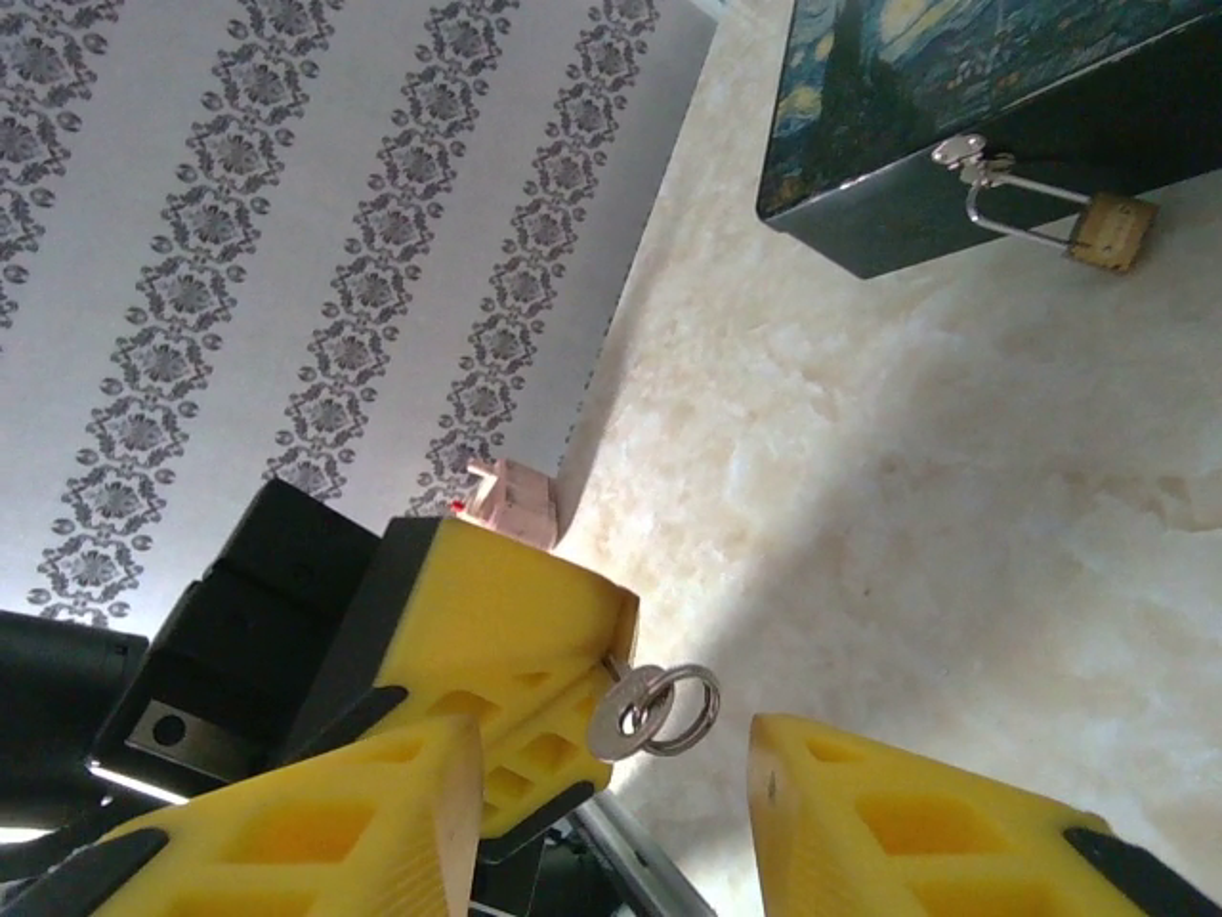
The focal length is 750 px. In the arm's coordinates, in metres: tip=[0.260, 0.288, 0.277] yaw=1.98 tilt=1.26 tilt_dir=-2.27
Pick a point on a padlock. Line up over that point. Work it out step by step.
Padlock: pixel (1114, 224)
Where the gripper would land: right of the image
Offset right in the image ≈ 0.032 m, after correcting for the viewing angle (in raw pixels, the point is left of the landing spot)
Offset up in the image ≈ 0.235 m
Image right, in the arm's axes = (cos(yaw), sin(yaw)) = (cos(1.98), sin(1.98)) = (-0.398, 0.917)
Image up, in the arm's axes = (-sin(yaw), cos(yaw)) = (-0.917, -0.398)
Move = offset right * image right + offset up * image up = 0.032 * (-0.398, 0.917) + 0.235 * (-0.917, -0.398) = (-0.228, -0.064) m
Goal = tip + move = (0.260, 0.288) + (-0.228, -0.064) = (0.032, 0.224) m
Length of the move = sqrt((-0.228)^2 + (-0.064)^2) = 0.237 m
Lined up to begin with (within 0.02 m)? 0.237 >= 0.02, so no
